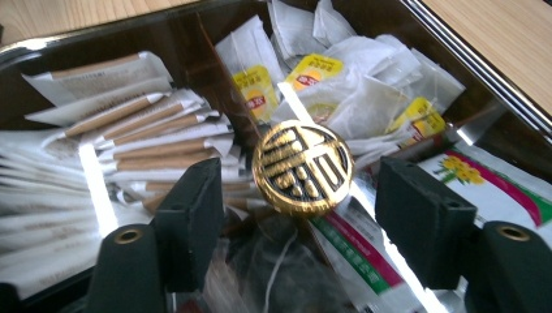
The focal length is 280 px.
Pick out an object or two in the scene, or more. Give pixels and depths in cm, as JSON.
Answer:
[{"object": "pink-and-green sachet", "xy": [500, 176], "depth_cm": 14.2}, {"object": "round gold knob", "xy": [302, 168], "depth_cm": 9.0}]

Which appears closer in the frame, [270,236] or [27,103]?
[270,236]

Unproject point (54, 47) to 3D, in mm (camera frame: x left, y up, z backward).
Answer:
(111, 54, -141)

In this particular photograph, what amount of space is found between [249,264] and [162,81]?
109 mm

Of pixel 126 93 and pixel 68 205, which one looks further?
pixel 126 93

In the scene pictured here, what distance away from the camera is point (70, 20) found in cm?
23.9

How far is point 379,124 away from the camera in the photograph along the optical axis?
14.9cm

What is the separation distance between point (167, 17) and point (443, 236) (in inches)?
6.53

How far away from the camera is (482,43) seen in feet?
0.824

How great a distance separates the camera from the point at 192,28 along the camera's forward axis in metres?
0.168

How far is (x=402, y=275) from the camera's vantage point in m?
0.112

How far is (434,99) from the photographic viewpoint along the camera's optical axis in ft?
0.557

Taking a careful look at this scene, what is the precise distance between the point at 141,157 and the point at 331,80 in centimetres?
10.1

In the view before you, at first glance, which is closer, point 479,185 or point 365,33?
point 479,185

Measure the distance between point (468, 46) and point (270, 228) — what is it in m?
0.146

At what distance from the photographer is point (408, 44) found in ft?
0.598

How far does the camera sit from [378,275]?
113 millimetres

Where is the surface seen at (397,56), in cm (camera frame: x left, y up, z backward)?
(-7.0, 5.7, -16.2)
